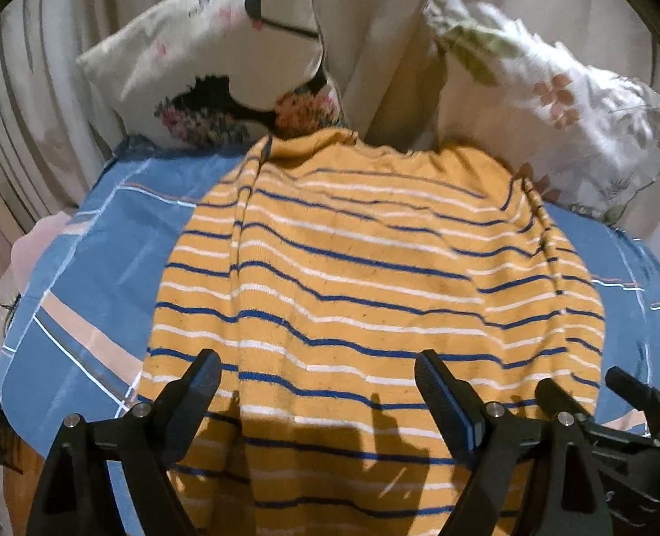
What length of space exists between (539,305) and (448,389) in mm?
191

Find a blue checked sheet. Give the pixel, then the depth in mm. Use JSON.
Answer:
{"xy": [95, 261], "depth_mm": 245}

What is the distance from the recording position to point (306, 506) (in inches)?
5.00

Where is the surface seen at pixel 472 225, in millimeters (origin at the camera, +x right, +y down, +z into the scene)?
(155, -47, 269)

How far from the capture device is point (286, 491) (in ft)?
0.381

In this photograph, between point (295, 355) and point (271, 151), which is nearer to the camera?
point (295, 355)

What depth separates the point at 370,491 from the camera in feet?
0.409

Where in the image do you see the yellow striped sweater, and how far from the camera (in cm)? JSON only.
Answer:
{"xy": [364, 279], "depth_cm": 23.2}

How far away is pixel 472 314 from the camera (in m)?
0.204

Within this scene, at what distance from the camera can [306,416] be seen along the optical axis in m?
0.165

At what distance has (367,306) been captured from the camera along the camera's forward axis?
0.217m

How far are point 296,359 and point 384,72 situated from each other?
1.208 feet

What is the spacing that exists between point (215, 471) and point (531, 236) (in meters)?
0.355

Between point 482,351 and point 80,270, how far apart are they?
43.1 cm

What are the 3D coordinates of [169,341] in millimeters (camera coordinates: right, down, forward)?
(-116, 53, 170)

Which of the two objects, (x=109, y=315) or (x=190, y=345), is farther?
(x=109, y=315)

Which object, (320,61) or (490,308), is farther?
(320,61)

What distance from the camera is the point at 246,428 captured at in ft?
0.432

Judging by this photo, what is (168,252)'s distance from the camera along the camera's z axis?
0.831ft
